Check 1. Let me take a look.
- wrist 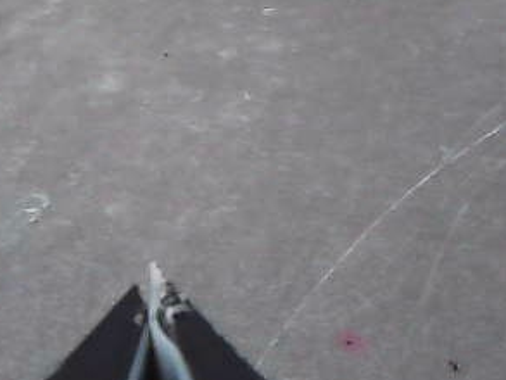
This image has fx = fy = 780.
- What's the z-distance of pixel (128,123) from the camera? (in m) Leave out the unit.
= 0.44
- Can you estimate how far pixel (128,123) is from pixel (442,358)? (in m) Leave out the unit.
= 0.22
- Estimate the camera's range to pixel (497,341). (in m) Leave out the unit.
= 0.31
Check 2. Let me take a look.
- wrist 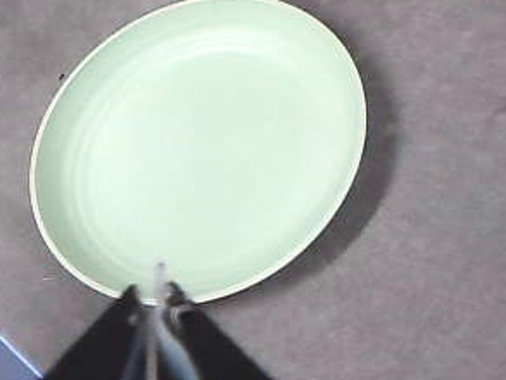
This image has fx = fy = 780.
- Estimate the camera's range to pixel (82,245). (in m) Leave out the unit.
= 0.44
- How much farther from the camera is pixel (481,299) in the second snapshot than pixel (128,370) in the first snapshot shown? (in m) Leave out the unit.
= 0.28
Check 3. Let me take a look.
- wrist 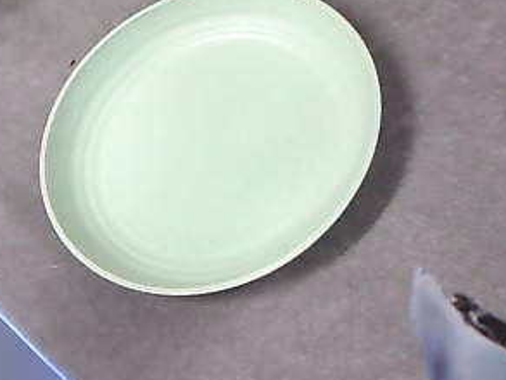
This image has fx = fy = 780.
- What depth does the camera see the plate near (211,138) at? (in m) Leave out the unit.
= 0.45
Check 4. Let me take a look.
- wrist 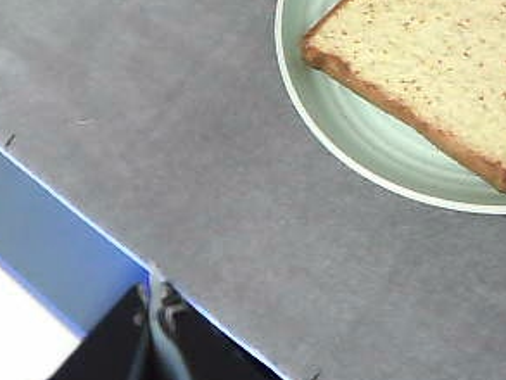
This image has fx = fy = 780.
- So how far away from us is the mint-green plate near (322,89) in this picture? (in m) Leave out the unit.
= 0.38
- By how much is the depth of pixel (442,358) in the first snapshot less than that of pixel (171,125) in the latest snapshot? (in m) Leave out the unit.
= 0.11
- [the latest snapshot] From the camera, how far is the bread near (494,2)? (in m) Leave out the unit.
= 0.36
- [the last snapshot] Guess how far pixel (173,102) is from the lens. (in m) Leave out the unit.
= 0.41
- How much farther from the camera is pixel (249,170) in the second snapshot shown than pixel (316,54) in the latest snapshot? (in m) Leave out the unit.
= 0.06
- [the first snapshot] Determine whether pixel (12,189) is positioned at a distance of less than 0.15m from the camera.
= no
